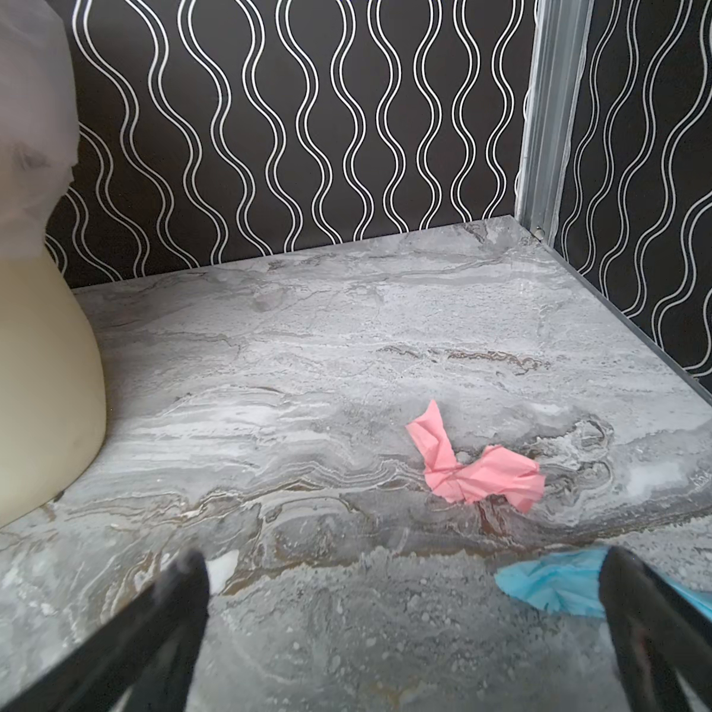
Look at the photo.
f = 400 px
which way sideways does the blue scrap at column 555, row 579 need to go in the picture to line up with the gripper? left
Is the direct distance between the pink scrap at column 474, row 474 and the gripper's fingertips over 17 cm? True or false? false
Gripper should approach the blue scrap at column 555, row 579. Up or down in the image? down
